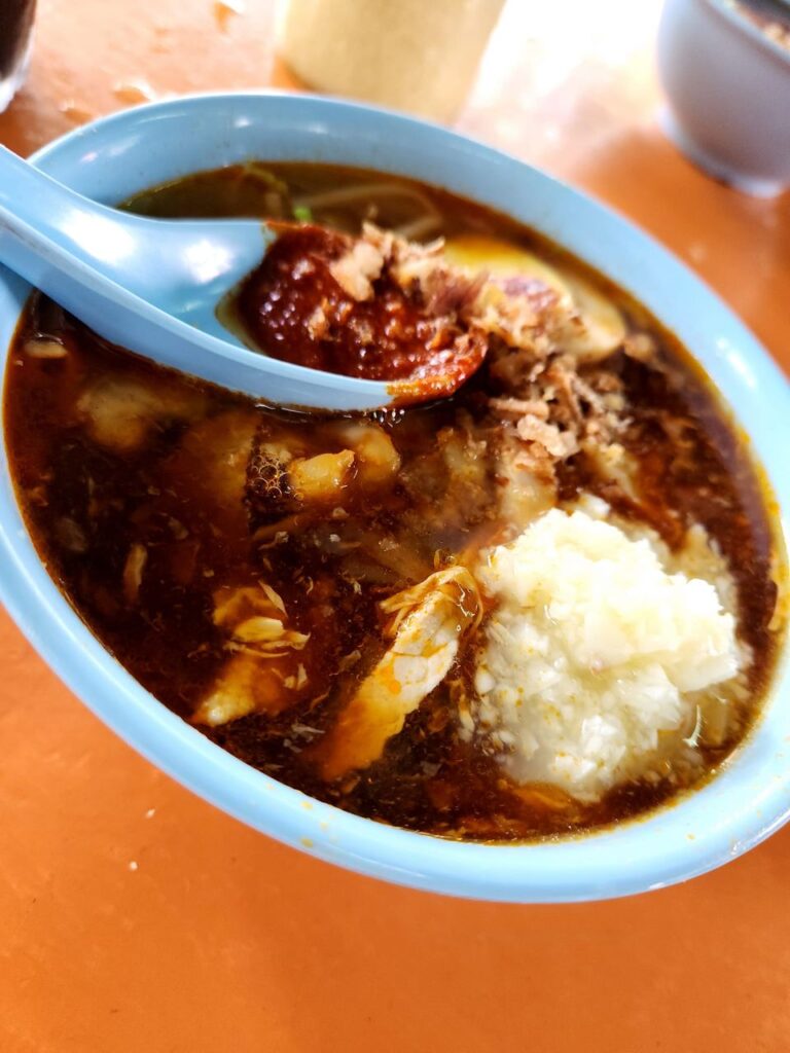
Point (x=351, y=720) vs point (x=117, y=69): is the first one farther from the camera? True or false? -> false
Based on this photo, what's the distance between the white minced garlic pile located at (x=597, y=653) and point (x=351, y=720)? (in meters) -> approximately 0.044 meters
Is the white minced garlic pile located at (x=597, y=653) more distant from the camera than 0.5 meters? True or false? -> false
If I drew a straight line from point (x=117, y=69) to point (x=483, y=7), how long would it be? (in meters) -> approximately 0.087 meters
